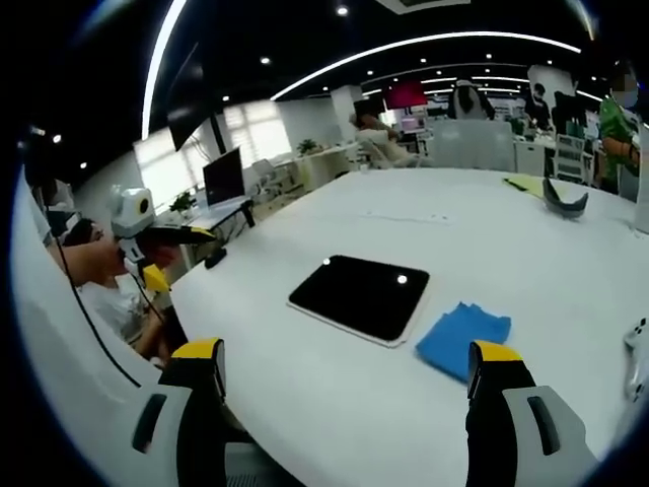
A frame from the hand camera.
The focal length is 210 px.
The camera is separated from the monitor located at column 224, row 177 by 874 millimeters.
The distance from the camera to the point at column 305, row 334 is 319 millimeters.
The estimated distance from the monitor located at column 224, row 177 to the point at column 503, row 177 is 1265 millimeters.
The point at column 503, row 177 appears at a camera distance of 678 millimeters.
